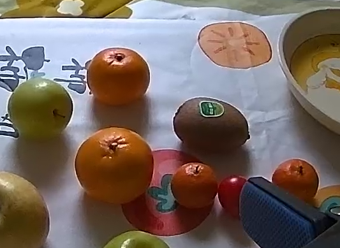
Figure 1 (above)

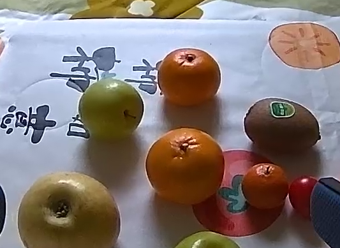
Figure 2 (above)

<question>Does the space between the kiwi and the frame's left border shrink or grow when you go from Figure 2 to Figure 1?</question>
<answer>shrink</answer>
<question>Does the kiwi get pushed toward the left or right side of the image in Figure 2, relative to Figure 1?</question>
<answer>right</answer>
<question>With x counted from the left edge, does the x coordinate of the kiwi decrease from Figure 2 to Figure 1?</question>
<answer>yes</answer>
